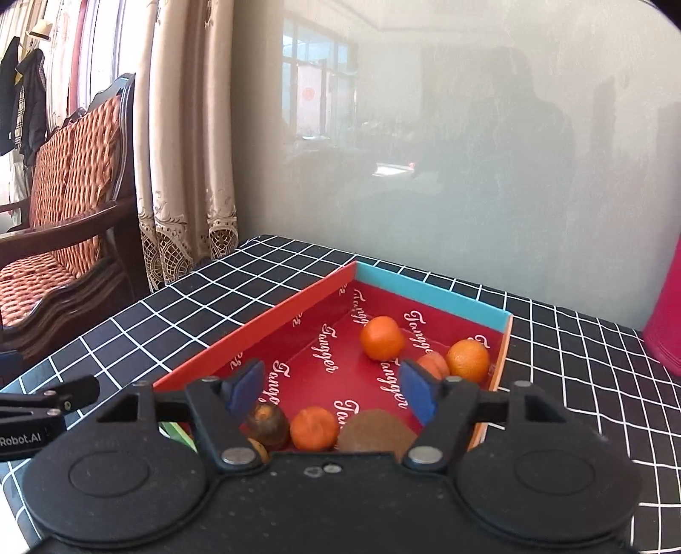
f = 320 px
How wide is the orange fruit at [381, 339] where the fingers would close on it, in inches? Answer: It's about 1.4 in across.
Pick the farther one: the kiwi at [266, 422] or the orange fruit at [381, 339]. Answer: That's the orange fruit.
What is the depth value of the grid cloth at [594, 364], in inches? Answer: The grid cloth at [594, 364] sits about 10.3 in away.
Q: distance between the box at [306, 339] and the orange fruit at [381, 339], in inches? Answer: It comes to 2.8 in.
